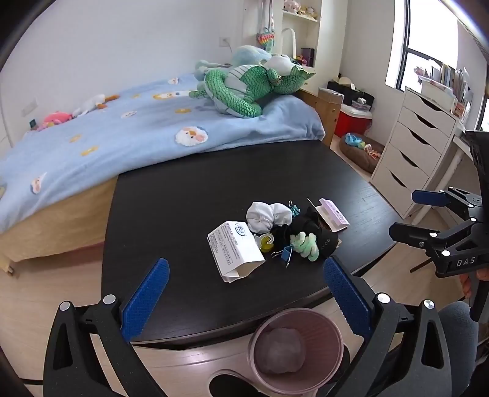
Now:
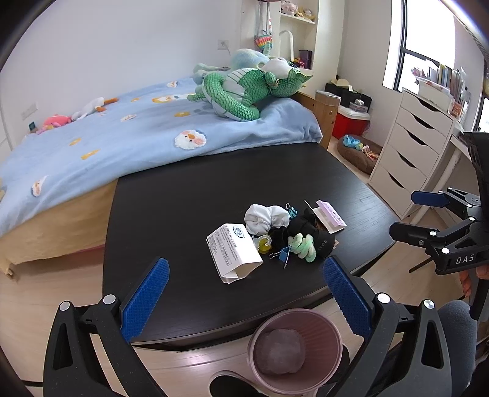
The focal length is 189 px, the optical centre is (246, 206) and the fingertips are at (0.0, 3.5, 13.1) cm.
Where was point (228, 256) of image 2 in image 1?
[229, 255]
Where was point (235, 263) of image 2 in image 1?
[236, 261]
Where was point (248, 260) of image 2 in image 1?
[249, 259]
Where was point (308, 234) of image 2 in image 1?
[311, 233]
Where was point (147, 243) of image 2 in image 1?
[149, 240]
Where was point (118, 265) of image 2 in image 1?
[118, 264]
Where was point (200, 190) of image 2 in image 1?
[202, 187]
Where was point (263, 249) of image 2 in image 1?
[265, 248]
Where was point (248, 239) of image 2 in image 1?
[250, 237]
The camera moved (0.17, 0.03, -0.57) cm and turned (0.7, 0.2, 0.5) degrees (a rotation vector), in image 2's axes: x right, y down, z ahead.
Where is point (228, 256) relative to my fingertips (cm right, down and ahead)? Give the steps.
In image 1: (229, 255)
Lens distortion: small
With the camera's turn undone = (229, 255) rotated by (-0.7, -0.2, -0.5) degrees = (229, 258)
Shift in y = 258 - 256 = 2 px, too small to triangulate
Depth by eye: about 22.2 cm
Right of the camera: about -2.2 cm
Down from the camera: about 6.0 cm
Offset = (right, down, depth) - fingertips = (-2.2, 6.0, 22.2) - (0.0, 3.5, 13.1) = (-2.2, 2.5, 9.1) cm
Between the fingers? no
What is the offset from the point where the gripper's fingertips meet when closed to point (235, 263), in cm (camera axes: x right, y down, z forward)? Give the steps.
In image 1: (236, 261)
Lens distortion: small
With the camera's turn undone = (236, 261) rotated by (-0.7, -0.2, -0.5) degrees = (236, 264)
Shift in x = 236 - 235 = 1 px, too small to triangulate
Depth by eye: about 21.3 cm
Right of the camera: about -1.3 cm
Down from the camera: about 6.6 cm
Offset = (right, down, depth) - fingertips = (-1.3, 6.6, 21.3) - (0.0, 3.5, 13.1) = (-1.3, 3.1, 8.2) cm
Between the fingers? no
